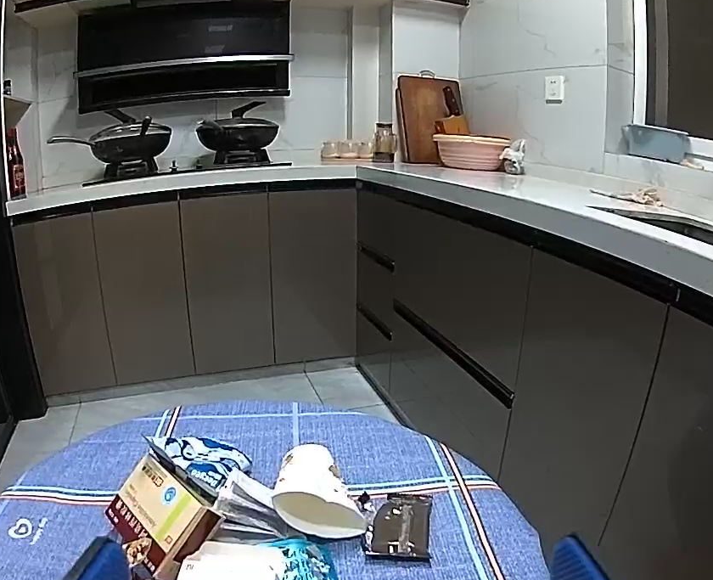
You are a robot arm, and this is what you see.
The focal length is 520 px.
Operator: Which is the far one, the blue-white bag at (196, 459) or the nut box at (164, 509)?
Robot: blue-white bag
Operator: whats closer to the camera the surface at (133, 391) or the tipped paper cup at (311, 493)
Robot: tipped paper cup at (311, 493)
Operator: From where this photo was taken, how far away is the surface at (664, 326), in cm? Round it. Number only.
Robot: 63
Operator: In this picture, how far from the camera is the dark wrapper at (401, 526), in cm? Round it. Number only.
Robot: 42
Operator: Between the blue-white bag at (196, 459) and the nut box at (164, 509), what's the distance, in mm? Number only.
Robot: 76
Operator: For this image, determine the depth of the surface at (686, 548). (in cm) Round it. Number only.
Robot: 56
